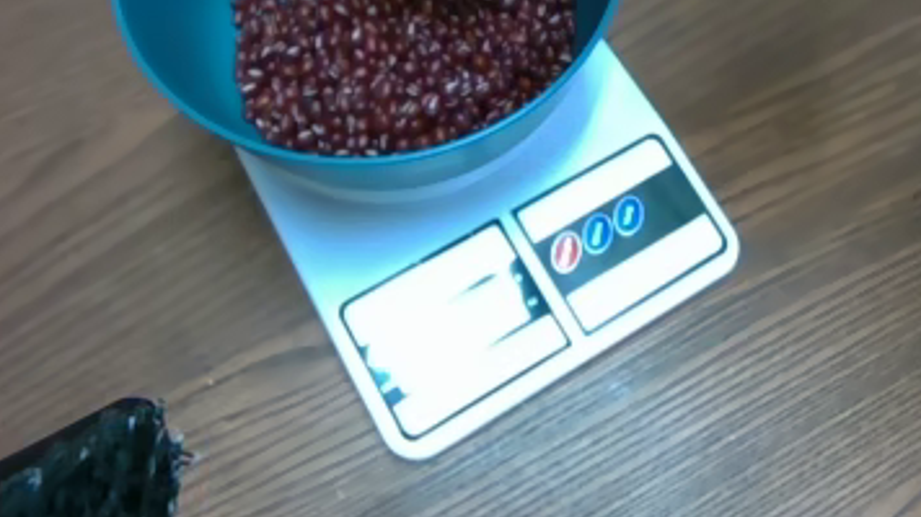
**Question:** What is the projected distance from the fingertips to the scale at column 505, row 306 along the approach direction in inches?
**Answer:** 7.3

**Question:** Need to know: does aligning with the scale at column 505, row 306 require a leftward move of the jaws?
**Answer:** yes

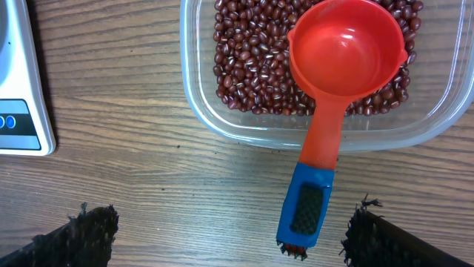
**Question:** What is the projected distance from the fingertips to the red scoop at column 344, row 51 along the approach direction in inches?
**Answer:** 3.7

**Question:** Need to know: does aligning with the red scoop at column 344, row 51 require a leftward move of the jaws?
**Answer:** no

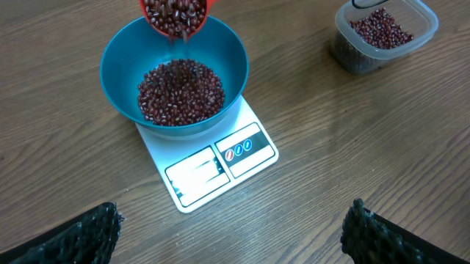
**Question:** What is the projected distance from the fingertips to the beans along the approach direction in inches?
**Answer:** 9.2

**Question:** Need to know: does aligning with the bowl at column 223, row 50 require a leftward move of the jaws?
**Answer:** yes

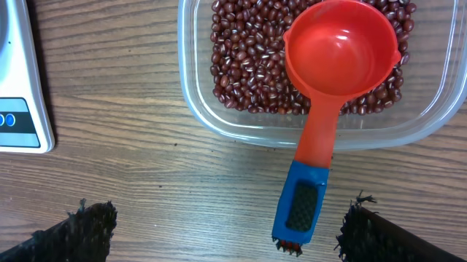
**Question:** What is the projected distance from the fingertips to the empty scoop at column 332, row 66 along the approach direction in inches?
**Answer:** 3.4

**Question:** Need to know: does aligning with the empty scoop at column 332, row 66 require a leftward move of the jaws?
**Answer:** no

